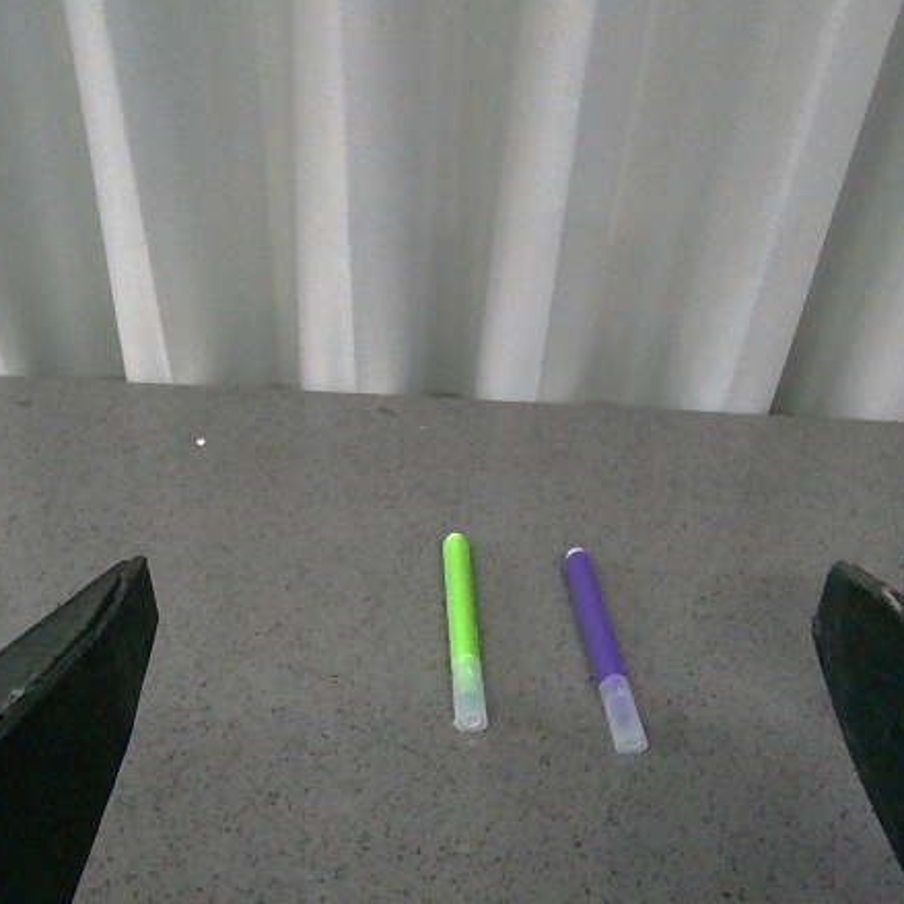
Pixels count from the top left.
| gripper-frame in-plane end effector move to the purple pen | Right 3.8 inches and down 9.9 inches. |
| the purple pen camera depth | 17.5 inches. |
